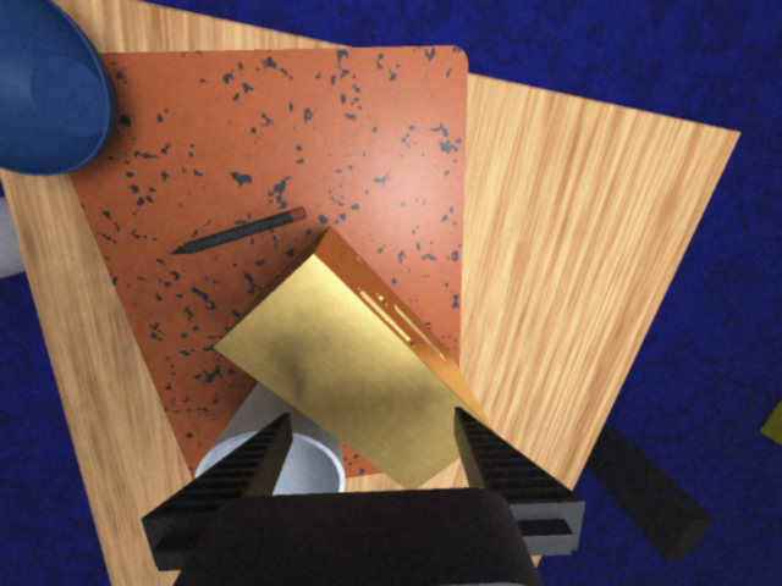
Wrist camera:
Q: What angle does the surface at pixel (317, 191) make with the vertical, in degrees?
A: 90
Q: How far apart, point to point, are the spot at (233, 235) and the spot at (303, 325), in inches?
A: 4.6
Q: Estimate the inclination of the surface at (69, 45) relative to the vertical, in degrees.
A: 42
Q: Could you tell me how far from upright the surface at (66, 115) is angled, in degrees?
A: 90
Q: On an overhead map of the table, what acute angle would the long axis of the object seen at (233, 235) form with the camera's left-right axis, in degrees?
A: 16
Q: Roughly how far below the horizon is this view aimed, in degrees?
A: 69
